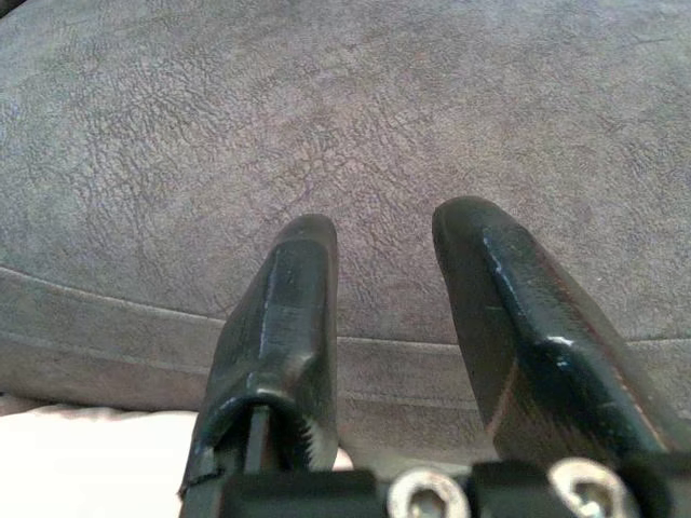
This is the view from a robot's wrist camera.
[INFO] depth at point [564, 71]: 7.7 inches
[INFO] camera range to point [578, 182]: 6.9 inches
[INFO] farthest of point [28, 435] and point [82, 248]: Point [28, 435]
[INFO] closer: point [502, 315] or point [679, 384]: Point [502, 315]
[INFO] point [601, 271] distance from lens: 6.7 inches
